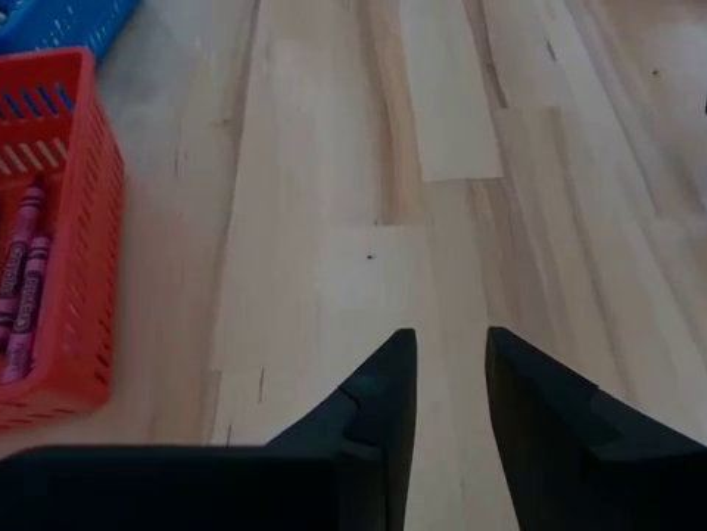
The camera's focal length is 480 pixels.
tool tip to the orange basket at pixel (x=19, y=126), in tool frame
(A) 18.4 cm left; 4.1 cm up; 12.4 cm forward
(B) 18.4 cm left; 4.1 cm down; 12.4 cm forward
(C) 18.4 cm right; 4.1 cm down; 12.4 cm forward
(D) 18.4 cm right; 4.1 cm up; 12.4 cm forward
Answer:
(A) 18.4 cm left; 4.1 cm up; 12.4 cm forward
What's the horizontal offset of the magenta crayon at pixel (x=3, y=310) from the tool tip in this view?
(A) 17.4 cm left
(B) 17.4 cm right
Answer:
(A) 17.4 cm left
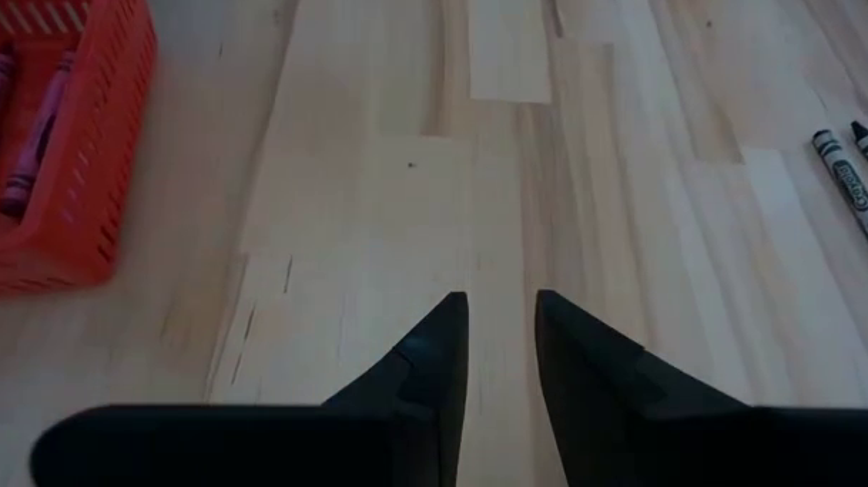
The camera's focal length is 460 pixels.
tool tip to the magenta crayon at pixel (x=19, y=187), in tool frame
(A) 17.1 cm right; 1.3 cm up; 6.6 cm forward
(B) 17.1 cm left; 1.3 cm up; 6.6 cm forward
Answer:
(B) 17.1 cm left; 1.3 cm up; 6.6 cm forward
What's the horizontal offset of the orange basket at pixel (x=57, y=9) from the tool tip in this view?
(A) 18.5 cm left
(B) 18.5 cm right
Answer:
(A) 18.5 cm left
